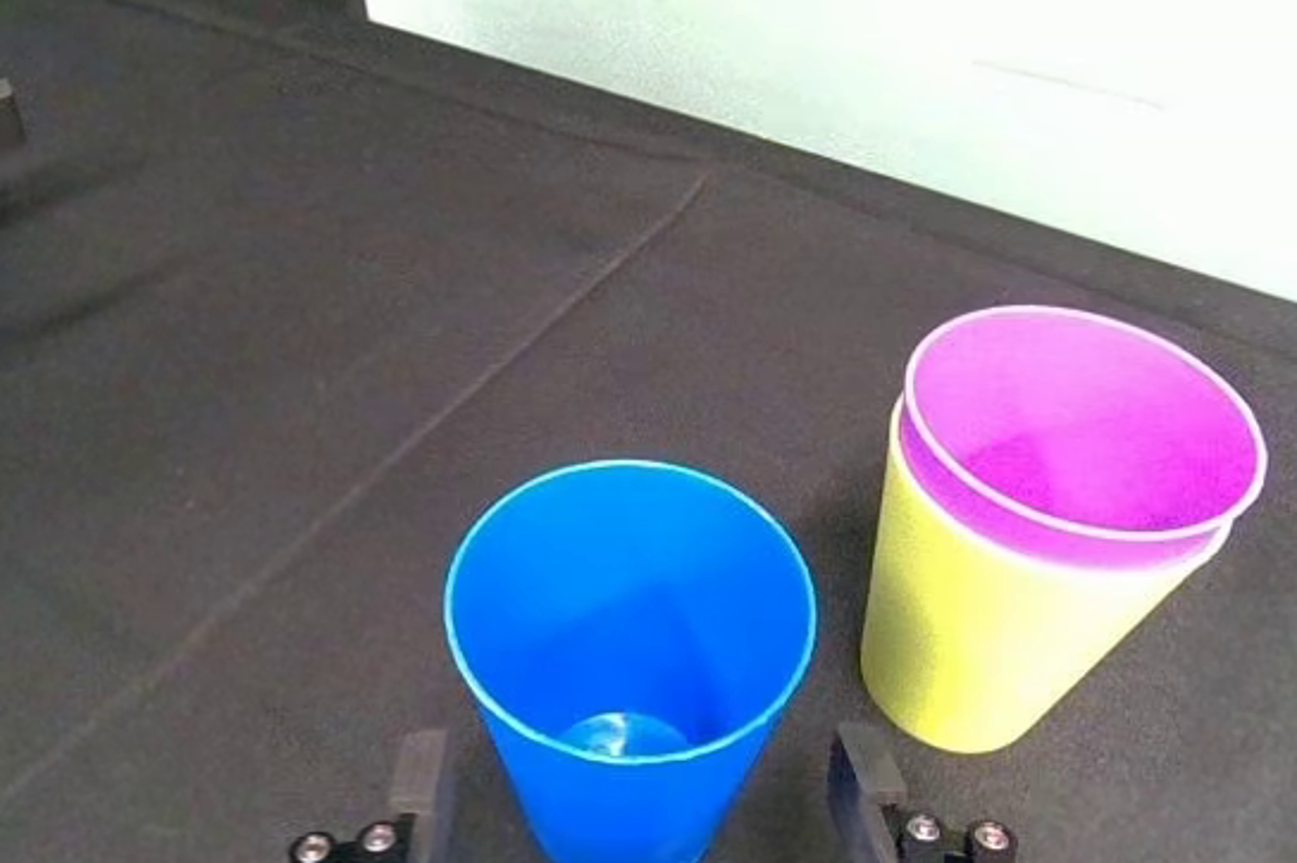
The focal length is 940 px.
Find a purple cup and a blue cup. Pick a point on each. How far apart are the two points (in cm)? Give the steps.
Purple cup: at (1085, 432), depth ≈ 20.8 cm
Blue cup: at (633, 666), depth ≈ 22.3 cm
Gap across the image ≈ 11.4 cm
Depth gap = 22.3 - 20.8 = 1.5 cm
Total distance = √(gap across the image² + depth gap²) = √(11.4² + 1.5²) = 11.5 cm
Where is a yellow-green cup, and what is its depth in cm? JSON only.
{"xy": [995, 630], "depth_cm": 18.4}
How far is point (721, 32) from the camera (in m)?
0.720
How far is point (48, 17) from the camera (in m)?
0.571
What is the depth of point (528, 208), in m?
0.407
